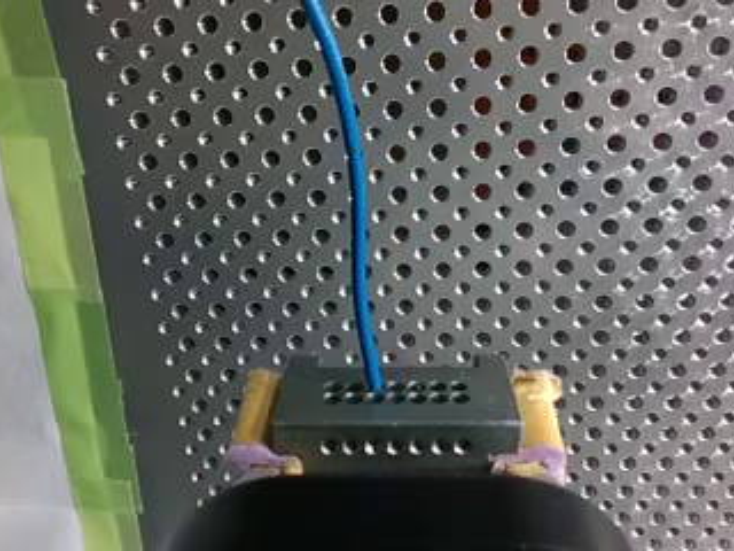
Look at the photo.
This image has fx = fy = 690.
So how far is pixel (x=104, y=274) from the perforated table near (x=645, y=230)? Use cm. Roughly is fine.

27 cm

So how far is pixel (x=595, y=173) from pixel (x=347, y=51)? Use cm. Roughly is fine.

12 cm

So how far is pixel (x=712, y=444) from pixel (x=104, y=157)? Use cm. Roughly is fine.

35 cm

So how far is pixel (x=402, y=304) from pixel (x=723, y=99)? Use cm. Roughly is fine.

17 cm

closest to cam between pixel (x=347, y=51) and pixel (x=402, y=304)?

pixel (x=347, y=51)

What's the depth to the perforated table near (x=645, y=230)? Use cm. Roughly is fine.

32 cm

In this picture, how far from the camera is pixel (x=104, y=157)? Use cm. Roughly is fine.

34 cm

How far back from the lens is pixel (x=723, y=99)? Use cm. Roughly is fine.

29 cm

